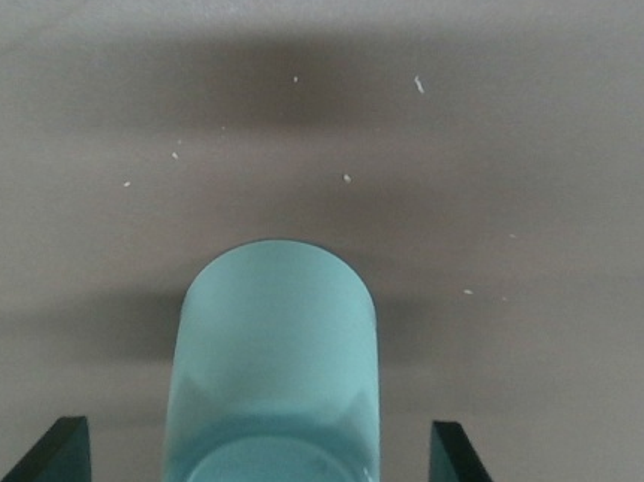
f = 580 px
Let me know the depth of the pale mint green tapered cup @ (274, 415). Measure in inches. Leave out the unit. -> 5.4
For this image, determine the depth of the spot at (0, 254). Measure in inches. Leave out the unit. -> 8.0
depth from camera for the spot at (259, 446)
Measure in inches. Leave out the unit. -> 5.4
